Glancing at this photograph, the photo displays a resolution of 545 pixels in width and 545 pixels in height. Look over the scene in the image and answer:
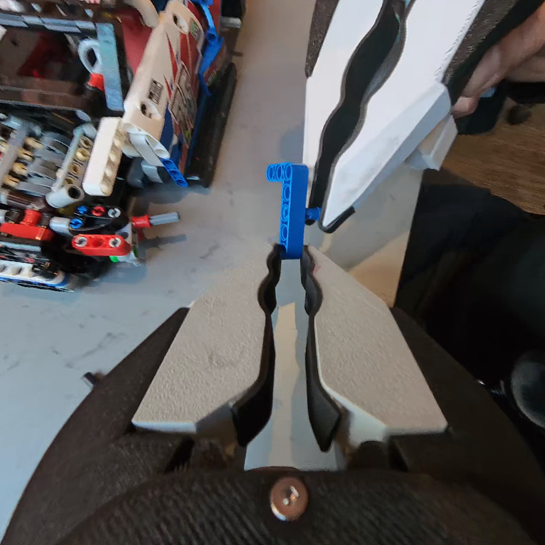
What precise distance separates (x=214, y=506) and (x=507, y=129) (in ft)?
4.625

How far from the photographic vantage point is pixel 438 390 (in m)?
0.068

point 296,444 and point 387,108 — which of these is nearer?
point 387,108

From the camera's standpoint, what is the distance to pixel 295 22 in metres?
0.247

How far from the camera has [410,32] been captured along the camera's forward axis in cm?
11.4

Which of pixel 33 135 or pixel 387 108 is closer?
pixel 387 108

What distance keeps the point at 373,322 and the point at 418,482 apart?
0.044 m

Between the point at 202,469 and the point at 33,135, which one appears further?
the point at 33,135

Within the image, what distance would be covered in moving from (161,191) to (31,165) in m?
0.060

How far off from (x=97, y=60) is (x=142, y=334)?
14.1 centimetres

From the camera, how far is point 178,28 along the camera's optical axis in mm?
178

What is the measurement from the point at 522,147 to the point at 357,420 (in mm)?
1354

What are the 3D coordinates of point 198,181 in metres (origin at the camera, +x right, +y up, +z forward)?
(-0.042, 0.052, 0.187)

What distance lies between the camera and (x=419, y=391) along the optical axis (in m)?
0.068

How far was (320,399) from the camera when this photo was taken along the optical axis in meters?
0.070

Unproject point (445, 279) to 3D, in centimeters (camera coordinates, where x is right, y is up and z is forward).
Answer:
(14.3, -0.6, 25.1)

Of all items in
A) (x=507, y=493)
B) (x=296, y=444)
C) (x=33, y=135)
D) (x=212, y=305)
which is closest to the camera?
(x=507, y=493)

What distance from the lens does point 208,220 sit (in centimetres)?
18.7

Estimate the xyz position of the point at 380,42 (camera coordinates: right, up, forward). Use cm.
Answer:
(4.5, 9.5, 13.0)

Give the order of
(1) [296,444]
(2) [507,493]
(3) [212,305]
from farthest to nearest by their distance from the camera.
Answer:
(1) [296,444]
(3) [212,305]
(2) [507,493]

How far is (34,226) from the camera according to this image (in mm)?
158

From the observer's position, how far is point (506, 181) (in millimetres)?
979

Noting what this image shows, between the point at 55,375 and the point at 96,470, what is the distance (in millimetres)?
124
